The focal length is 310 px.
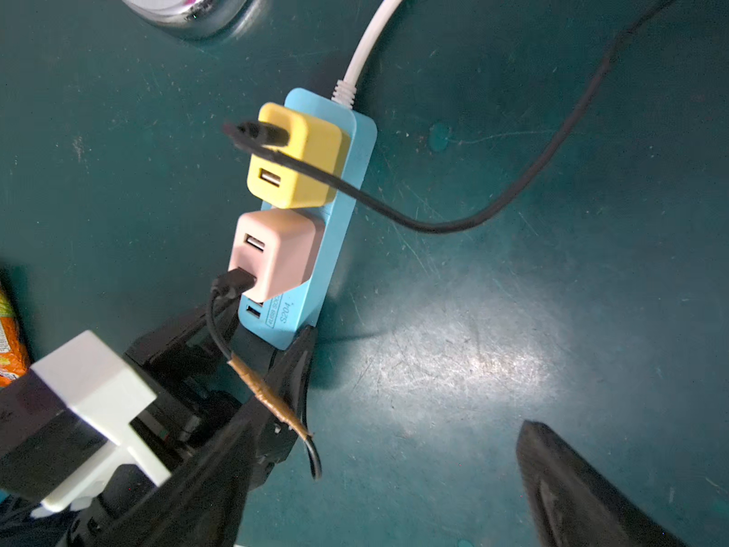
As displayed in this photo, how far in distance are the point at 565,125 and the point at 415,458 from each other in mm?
235

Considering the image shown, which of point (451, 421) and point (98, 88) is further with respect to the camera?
point (98, 88)

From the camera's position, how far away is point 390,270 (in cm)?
21.6

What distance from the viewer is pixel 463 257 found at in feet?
0.642

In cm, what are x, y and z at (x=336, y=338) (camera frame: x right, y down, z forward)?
(-2.1, 4.8, 24.5)

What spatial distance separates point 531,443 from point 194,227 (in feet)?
0.933

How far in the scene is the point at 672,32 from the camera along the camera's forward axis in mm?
138

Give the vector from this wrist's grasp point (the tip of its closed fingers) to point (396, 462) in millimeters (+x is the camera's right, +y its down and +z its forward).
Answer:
(22, 93, 153)

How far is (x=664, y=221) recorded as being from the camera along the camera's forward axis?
0.506 ft

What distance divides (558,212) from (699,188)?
0.205 feet

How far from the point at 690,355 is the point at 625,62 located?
0.149 metres

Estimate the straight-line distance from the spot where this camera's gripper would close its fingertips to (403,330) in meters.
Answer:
0.129

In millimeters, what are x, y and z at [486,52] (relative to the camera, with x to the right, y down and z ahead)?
(69, -116, 168)

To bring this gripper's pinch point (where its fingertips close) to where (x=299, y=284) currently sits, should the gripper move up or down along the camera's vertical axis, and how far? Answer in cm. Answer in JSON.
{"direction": "up", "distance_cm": 4.3}

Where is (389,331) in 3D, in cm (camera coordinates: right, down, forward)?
(1.9, 3.9, 22.6)

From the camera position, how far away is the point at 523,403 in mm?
201

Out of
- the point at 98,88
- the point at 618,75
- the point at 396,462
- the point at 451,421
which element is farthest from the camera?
the point at 98,88

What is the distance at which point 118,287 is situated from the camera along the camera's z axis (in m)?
0.332

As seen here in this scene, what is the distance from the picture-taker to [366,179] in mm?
208

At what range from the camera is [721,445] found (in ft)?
0.543

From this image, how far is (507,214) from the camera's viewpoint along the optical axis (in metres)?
0.181

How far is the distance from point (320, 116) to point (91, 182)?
0.927ft

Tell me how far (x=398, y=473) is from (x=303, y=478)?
0.323ft

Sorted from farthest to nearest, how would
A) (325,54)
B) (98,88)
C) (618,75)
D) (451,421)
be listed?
(98,88) → (451,421) → (325,54) → (618,75)

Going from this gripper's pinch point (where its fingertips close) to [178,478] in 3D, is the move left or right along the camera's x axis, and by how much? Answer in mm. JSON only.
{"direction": "left", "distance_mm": 50}

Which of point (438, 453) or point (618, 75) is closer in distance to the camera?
point (618, 75)

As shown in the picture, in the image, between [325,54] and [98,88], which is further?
[98,88]
